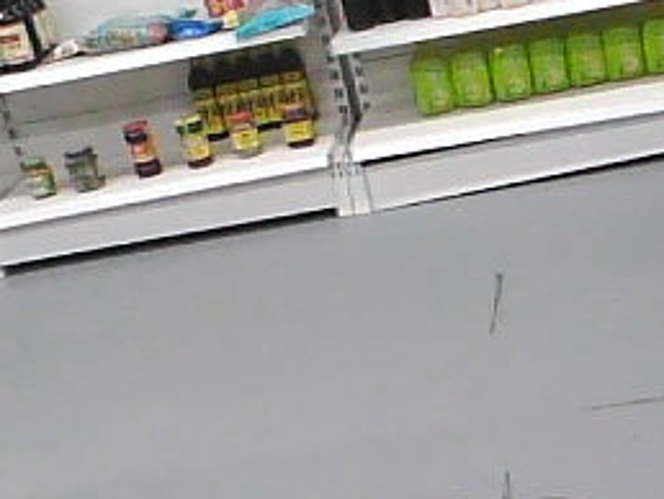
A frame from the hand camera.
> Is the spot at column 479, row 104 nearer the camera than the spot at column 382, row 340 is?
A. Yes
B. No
B.
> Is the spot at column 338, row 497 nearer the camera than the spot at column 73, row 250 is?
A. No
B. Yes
B.
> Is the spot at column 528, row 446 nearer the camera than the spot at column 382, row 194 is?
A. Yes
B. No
A.
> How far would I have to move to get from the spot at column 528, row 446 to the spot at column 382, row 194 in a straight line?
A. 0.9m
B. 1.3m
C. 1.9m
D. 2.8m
B.
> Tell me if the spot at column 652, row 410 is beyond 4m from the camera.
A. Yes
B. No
B.
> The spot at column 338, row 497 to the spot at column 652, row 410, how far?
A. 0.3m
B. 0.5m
B.
